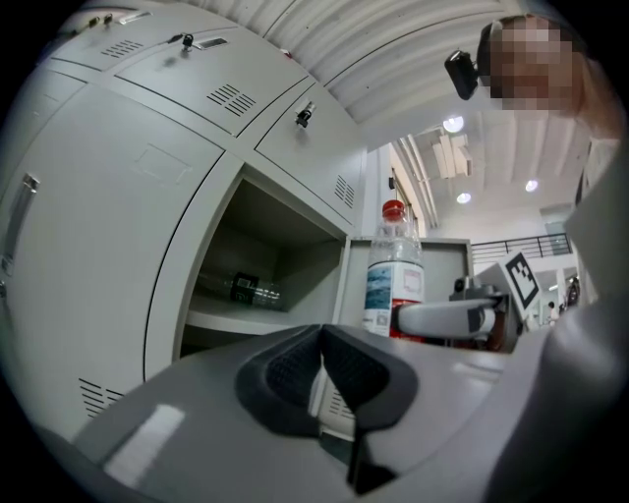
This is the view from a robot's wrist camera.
The real-world distance between point x=222, y=311 and point x=377, y=247 is approximately 26.0 cm.
The image puts point x=222, y=311 at a depth of 21.9 cm.
Of point x=377, y=247 and point x=326, y=116, the one farther from the camera is point x=326, y=116.
Point x=212, y=268 is more remote from the camera than point x=262, y=186 by 22.8 cm.
Between point x=196, y=255 and point x=399, y=319, the object deeper in the scene is point x=196, y=255.
A string stretched from point x=196, y=255 to point x=326, y=116 would measure 44.2 cm.
The distance of point x=399, y=319 from point x=212, y=268 is about 53.3 cm.
